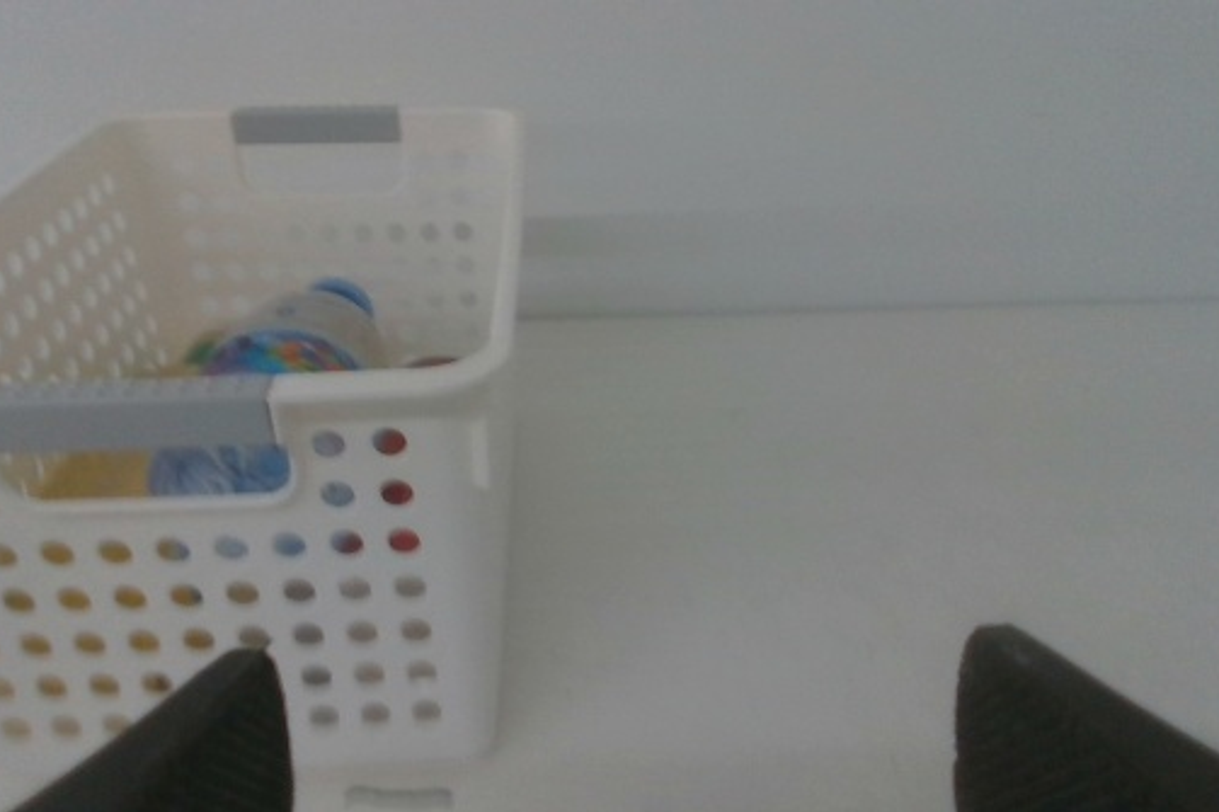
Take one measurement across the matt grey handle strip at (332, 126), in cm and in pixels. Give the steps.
True size ≈ 7.2 cm
Edge pixels: (231, 126), (398, 126)
Apparent size = 398 − 231 = 167 px
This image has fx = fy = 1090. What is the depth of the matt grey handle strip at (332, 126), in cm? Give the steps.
Distance = focal length × true size / apparent size = 1090 × 7.2 / 167 = 47.0 cm
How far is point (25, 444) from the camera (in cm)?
25.8
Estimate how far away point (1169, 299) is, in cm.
64.2
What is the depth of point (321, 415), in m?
0.25
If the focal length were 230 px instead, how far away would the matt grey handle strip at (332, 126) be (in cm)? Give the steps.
Distance = focal length × true size / apparent size = 230 × 7.2 / 167 = 9.9 cm
